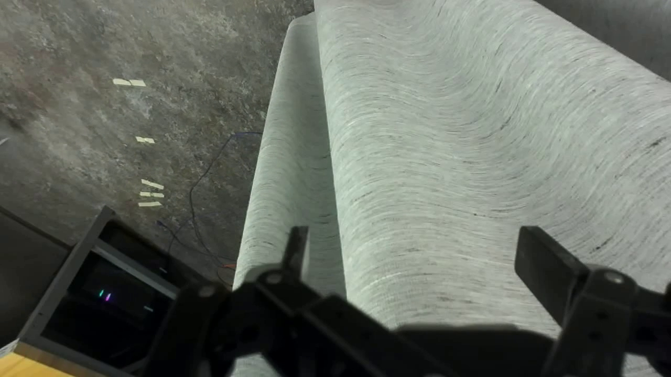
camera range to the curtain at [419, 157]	1.1 ft
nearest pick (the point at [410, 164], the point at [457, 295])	the point at [457, 295]
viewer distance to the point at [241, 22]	4.8 ft
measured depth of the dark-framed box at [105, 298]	6.2 ft
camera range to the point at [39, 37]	4.8 ft
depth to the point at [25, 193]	6.4 ft
